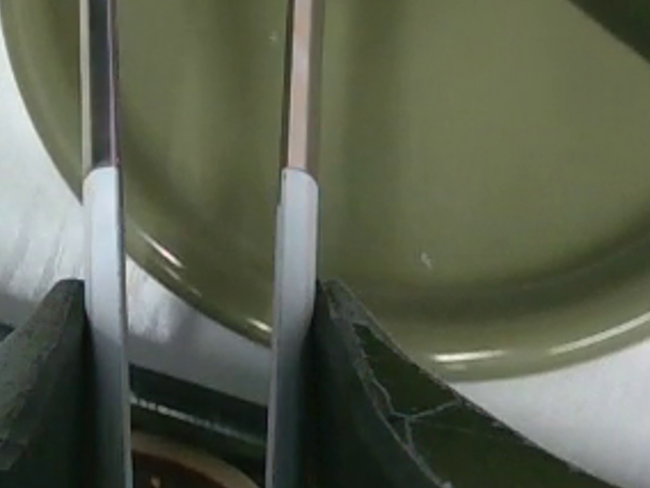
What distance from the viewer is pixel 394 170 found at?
186mm

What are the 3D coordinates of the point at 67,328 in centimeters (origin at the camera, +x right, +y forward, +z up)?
(-3.1, 11.7, -1.0)

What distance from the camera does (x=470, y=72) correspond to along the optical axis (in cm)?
18.8

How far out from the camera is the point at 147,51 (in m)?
0.184

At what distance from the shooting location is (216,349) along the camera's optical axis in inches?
7.24

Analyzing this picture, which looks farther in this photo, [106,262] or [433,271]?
[433,271]

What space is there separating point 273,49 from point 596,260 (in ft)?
0.231

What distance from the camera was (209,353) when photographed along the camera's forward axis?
18.4 centimetres

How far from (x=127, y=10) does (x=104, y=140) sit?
64mm

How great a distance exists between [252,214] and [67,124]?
1.51 inches

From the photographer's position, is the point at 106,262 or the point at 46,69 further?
the point at 46,69

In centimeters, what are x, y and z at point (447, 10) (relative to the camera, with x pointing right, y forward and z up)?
(2.3, 18.9, 4.4)

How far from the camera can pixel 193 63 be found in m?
0.185

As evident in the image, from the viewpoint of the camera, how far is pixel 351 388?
0.340 feet

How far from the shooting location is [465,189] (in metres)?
0.186

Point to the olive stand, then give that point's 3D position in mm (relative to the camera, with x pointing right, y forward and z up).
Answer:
[438, 161], at (20, 187, 15)

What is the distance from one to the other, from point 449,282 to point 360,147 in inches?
1.17
